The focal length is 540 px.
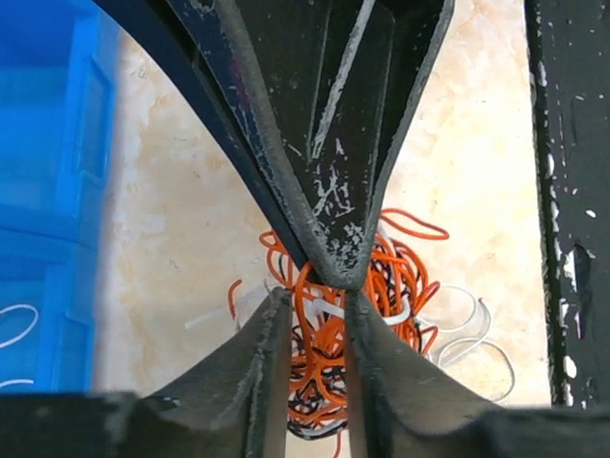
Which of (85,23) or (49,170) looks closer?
(85,23)

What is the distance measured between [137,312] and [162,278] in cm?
2.6

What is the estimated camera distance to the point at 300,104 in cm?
12.5

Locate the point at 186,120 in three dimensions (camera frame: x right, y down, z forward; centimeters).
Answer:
(-8.0, -7.4, 36.9)

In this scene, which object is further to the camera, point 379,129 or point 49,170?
point 49,170

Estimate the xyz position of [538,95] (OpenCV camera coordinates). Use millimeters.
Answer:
(154, -88, 352)

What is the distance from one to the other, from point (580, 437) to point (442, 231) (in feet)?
1.029

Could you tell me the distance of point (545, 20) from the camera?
1.190 feet

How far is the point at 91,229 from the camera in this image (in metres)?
0.318

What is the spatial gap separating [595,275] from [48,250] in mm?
314

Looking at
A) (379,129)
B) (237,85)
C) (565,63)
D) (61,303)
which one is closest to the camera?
(237,85)

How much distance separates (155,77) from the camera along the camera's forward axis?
0.378 meters

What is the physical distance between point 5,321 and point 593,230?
372mm

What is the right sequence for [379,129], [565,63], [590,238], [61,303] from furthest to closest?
[565,63] > [590,238] > [61,303] > [379,129]

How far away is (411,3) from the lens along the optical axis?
134mm

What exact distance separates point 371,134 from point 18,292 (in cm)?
29.4

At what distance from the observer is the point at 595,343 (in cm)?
31.3

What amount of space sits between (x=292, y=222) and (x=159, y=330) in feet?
0.775

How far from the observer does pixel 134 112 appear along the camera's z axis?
37.4 centimetres

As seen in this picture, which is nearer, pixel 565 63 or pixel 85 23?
pixel 85 23

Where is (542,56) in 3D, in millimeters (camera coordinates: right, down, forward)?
(159, -116, 357)

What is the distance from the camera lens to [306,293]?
5.59 inches

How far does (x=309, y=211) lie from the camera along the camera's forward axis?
0.127m
